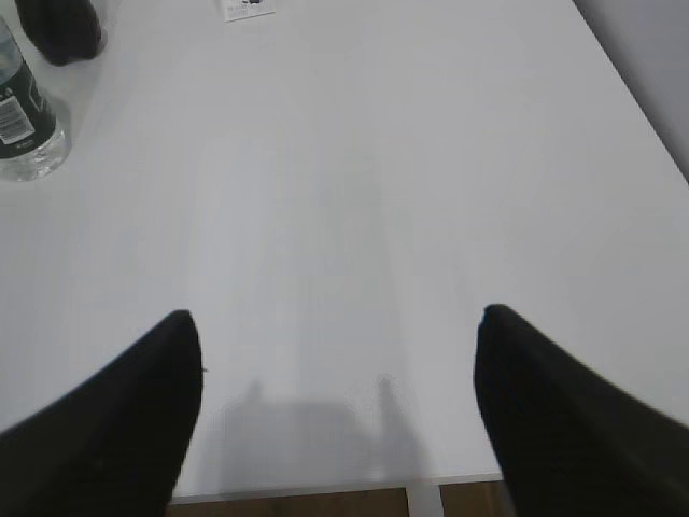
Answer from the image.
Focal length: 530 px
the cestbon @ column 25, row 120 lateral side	Left
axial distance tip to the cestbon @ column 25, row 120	9.4 inches
